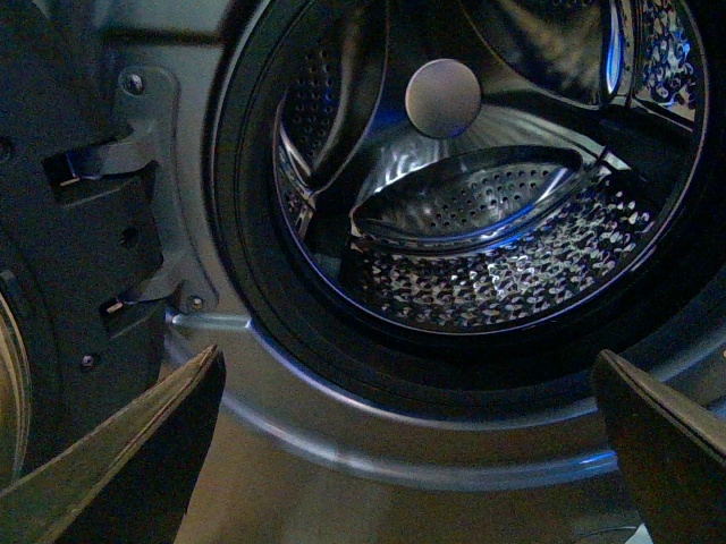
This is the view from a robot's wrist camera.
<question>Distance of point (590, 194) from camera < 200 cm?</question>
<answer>Yes.</answer>
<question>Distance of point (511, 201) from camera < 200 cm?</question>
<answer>Yes.</answer>
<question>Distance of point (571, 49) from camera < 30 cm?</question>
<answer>No.</answer>
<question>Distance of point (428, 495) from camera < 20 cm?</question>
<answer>No.</answer>
